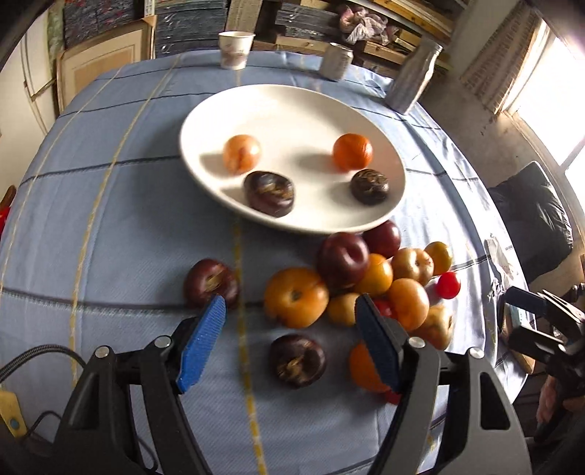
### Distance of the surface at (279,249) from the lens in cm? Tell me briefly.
Maybe 19.4 centimeters.

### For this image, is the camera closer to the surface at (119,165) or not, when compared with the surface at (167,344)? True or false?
false

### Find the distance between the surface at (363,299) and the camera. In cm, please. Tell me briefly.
The depth is 10.5 centimeters.

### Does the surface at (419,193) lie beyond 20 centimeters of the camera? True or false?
true

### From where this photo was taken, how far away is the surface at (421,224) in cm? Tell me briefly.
25.2 centimeters.

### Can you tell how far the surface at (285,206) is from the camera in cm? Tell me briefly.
Somewhere near 18.1 centimeters.

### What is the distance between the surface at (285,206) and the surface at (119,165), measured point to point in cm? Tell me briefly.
The distance is about 20.6 centimeters.

